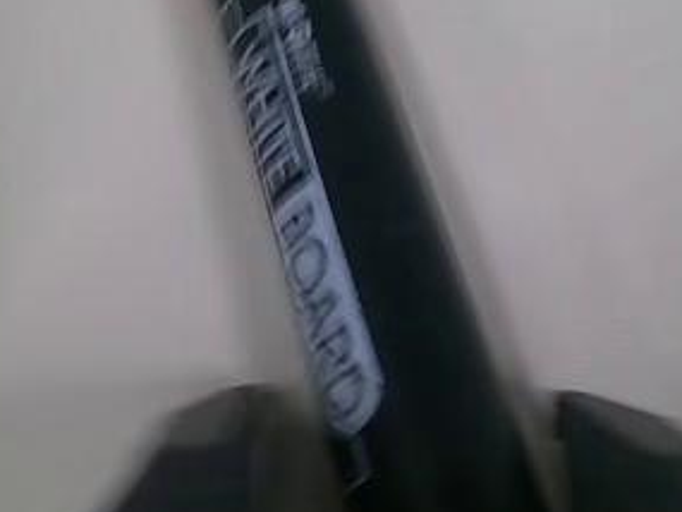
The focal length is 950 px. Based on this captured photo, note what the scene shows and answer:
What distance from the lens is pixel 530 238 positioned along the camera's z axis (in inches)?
4.72

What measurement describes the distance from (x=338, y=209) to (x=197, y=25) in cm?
5.1

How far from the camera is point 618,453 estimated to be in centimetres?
8.0

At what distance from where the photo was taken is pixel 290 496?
0.09 meters

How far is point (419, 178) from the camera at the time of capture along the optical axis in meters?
0.10

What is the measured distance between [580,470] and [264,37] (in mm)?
59

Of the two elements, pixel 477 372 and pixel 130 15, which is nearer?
pixel 477 372

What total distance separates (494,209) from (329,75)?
30mm

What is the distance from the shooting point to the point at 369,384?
9.0cm

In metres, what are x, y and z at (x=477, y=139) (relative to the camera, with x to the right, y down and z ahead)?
(0.018, -0.015, 0.127)

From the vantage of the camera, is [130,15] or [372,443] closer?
[372,443]

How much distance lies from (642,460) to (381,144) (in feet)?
0.14

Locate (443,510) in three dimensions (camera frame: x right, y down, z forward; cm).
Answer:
(0.9, 2.3, 8.4)

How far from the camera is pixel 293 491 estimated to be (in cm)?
9.4

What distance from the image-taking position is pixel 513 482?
0.284 ft

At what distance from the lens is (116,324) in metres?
0.11

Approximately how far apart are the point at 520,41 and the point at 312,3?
0.04 m

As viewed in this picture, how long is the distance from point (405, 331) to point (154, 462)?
0.03 m

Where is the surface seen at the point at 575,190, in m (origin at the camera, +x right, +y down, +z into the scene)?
(0.030, -0.008, 0.124)

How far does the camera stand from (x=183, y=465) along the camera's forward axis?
7.6 cm
